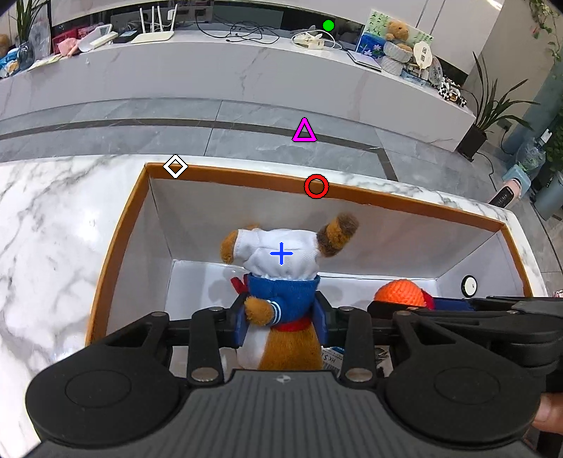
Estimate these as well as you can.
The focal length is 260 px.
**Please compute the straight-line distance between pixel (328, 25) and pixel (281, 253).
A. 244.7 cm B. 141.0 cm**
B. 141.0 cm

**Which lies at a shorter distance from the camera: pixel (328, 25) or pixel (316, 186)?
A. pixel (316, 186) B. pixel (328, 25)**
A. pixel (316, 186)

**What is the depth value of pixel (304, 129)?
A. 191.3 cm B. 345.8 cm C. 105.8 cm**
C. 105.8 cm

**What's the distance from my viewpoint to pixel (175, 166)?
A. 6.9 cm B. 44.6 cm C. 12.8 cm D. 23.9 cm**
C. 12.8 cm

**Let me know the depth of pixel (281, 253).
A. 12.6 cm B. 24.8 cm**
A. 12.6 cm

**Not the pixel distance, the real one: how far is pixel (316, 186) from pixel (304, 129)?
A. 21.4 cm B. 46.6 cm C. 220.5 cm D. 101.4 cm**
D. 101.4 cm

